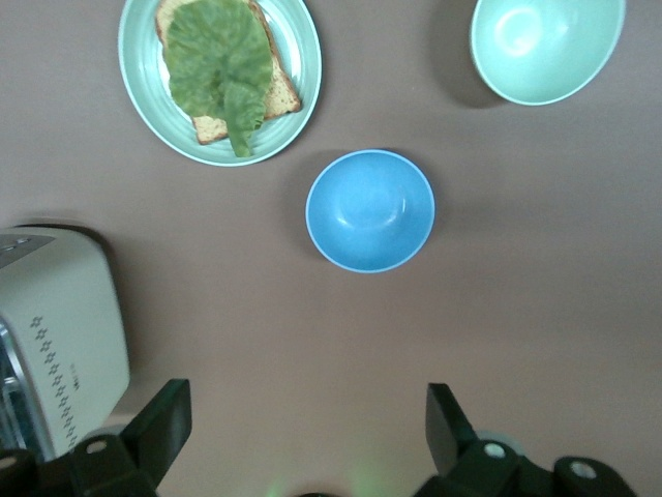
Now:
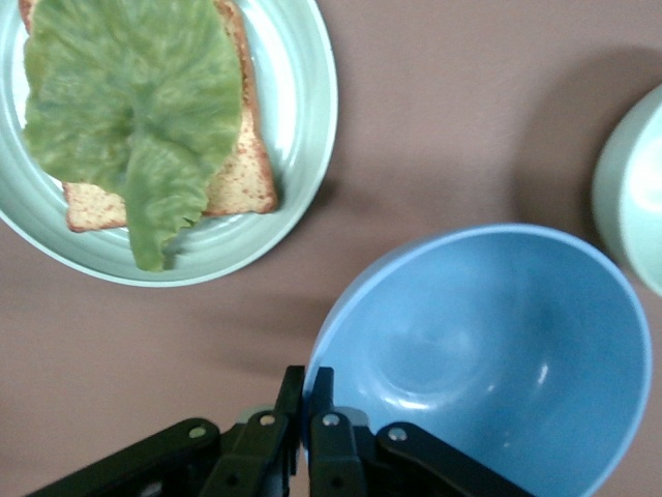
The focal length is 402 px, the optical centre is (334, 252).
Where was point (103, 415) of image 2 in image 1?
[232, 256]
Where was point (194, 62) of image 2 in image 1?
[244, 38]
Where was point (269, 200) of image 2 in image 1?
[295, 103]
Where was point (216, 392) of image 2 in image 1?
[291, 229]
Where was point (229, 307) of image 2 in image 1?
[287, 174]
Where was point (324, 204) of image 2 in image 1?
[326, 101]
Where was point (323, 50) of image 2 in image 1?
[305, 14]
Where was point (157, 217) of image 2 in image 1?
[243, 123]
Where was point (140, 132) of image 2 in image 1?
[226, 80]
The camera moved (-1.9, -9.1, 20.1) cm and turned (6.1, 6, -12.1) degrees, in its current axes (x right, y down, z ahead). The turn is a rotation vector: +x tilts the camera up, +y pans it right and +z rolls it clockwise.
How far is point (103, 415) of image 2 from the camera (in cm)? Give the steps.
Match in image 1: (232, 256)
Lens distortion: small
Corrected for the turn = (232, 256) rotated by (-6.1, -6, 12.1) degrees = (182, 273)
Shift in y = 273 - 415 = -142 px
Pixels from centre = 273 - 252 = 21 px
Depth = (focal length * move down - pixels from centre * move ahead) / shift = (402 * (-9.1) - 21 * 20.1) / (-142) = (-3658.2 - 422.1) / (-142) = -4080.3 / (-142) = 28.7 cm
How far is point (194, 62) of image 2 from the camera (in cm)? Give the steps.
Match in image 1: (244, 38)
Lens distortion: small
Corrected for the turn = (244, 38) rotated by (-6.1, -6, 12.1) degrees = (247, 68)
Shift in x = 247 - 194 = 53 px
Pixels from centre = 247 - 334 = -87 px
Depth = (focal length * move right - pixels from centre * move ahead) / shift = (402 * (-1.9) - (-87) * 20.1) / 53 = (-763.8 - (-1748.7)) / 53 = 984.9 / 53 = 18.6 cm
